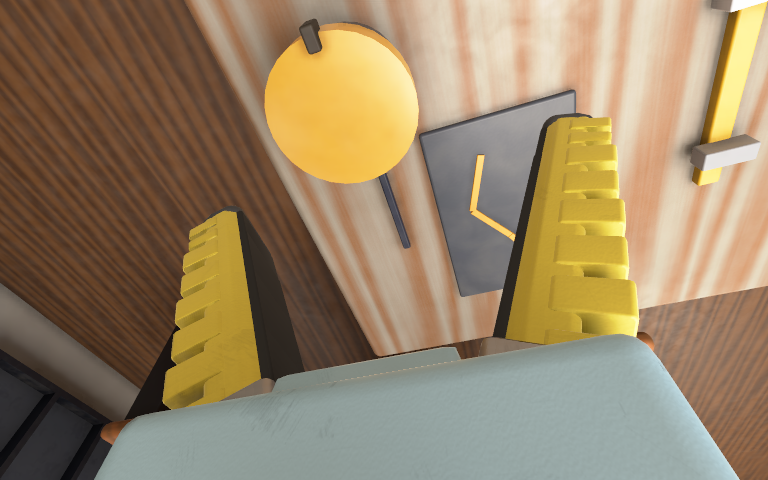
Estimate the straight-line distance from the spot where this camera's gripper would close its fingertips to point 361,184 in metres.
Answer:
0.31

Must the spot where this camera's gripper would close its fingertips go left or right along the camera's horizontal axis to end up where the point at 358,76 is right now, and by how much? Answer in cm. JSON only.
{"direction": "left", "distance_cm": 2.1}

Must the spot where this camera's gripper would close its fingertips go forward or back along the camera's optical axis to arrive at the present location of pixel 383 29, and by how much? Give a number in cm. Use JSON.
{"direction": "forward", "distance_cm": 20.1}

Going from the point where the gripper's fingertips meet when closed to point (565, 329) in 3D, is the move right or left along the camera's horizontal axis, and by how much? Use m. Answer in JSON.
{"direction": "right", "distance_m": 0.027}

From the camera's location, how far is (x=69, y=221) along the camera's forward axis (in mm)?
1387

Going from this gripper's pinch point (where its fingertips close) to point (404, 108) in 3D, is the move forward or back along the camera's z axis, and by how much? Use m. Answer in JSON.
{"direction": "forward", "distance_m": 0.148}

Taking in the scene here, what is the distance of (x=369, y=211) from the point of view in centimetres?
46.3

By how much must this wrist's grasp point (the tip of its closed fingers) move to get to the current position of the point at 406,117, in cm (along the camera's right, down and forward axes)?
(1.5, -8.0, 15.3)

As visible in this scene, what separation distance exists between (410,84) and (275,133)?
11.4 cm

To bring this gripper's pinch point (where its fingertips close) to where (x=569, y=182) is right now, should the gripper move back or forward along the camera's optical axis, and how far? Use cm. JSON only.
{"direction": "back", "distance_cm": 5.0}

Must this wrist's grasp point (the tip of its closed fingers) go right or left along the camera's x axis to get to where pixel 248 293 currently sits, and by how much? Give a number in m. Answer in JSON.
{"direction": "left", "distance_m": 0.038}

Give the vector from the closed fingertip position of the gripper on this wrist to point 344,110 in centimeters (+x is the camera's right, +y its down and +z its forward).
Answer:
(-3.3, -8.4, 14.9)

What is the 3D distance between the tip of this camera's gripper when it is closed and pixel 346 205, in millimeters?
323

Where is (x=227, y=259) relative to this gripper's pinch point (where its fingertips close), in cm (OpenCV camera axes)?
(-4.8, 2.2, -2.9)

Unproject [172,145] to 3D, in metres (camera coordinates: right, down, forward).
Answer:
(-0.678, -0.303, 1.202)

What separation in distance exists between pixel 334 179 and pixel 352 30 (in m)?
0.12

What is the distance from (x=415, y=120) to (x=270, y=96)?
112 mm

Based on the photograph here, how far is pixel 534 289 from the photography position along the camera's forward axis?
2.73 inches

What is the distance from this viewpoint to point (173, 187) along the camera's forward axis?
4.256 feet

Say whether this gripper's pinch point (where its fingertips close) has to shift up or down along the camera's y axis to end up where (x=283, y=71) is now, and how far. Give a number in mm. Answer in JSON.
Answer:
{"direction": "up", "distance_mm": 107}
